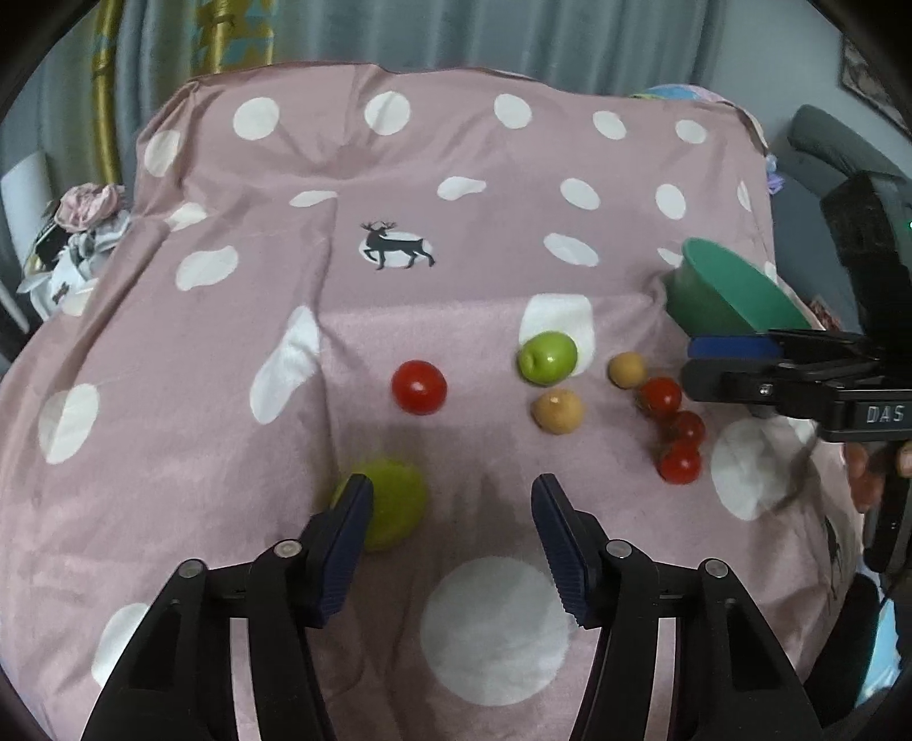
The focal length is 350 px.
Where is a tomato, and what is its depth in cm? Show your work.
Location: (419, 384)
Opposite edges: (391, 387), (447, 387)
Size in pixels = 447 − 391 = 56 px
Physical size ≈ 3.0 cm
Distance from the camera = focal length × physical size ÷ size in pixels = 350 × 3.0 ÷ 56 = 18.8 cm
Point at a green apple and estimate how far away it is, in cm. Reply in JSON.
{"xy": [546, 361], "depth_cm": 20.6}
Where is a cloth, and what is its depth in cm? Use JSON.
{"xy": [191, 415], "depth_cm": 16.9}
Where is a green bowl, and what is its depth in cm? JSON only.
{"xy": [717, 294], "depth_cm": 20.6}
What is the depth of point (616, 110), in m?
0.46
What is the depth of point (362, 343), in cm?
20.1
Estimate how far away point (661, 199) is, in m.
0.49
